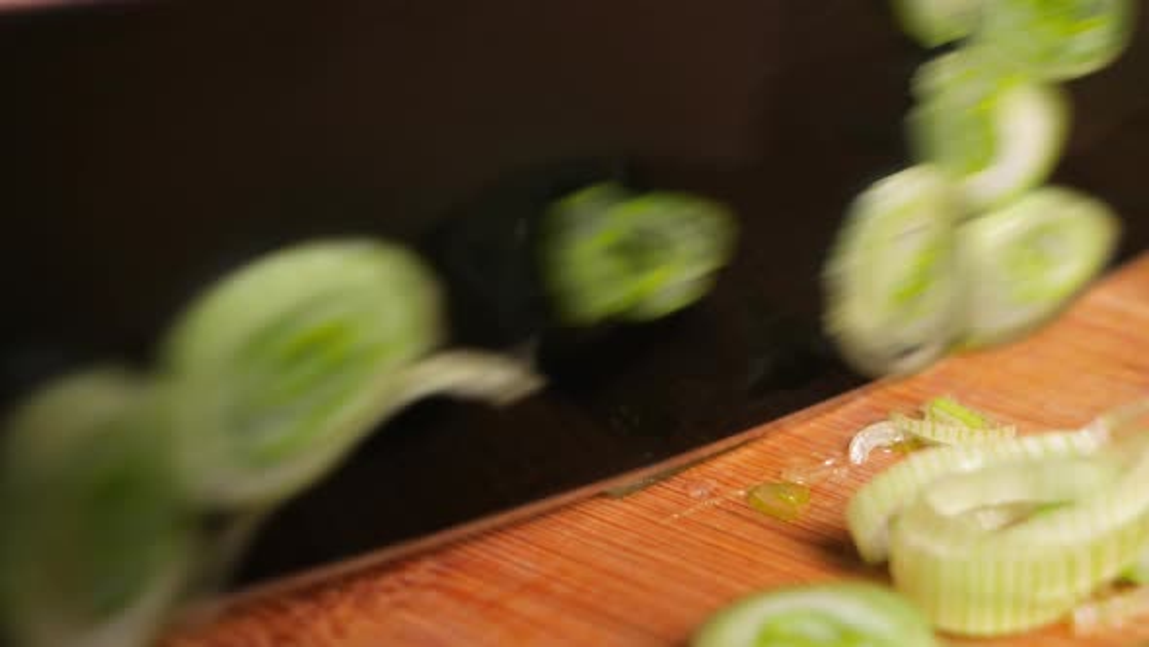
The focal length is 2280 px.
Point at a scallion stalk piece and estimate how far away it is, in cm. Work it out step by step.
Pixel: (308, 365)
Edge pixels: (176, 423), (441, 310)
Apparent size = √((441 - 176)² + (423 - 310)²) = 288 px
Actual size ≈ 1.8 cm
Depth = focal length · actual size / apparent size = 2280 · 1.8 / 288 = 14.2 cm
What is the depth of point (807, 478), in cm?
17.0
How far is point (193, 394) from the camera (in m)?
0.138
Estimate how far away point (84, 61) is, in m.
0.128
